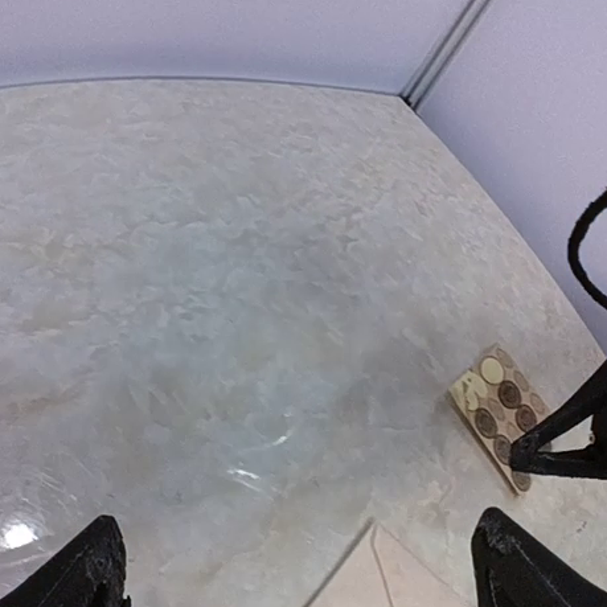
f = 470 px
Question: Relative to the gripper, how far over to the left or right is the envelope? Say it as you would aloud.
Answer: Right: two inches

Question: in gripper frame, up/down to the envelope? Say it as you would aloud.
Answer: Down: seven inches

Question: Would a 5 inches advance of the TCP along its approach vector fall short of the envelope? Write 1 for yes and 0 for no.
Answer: 0

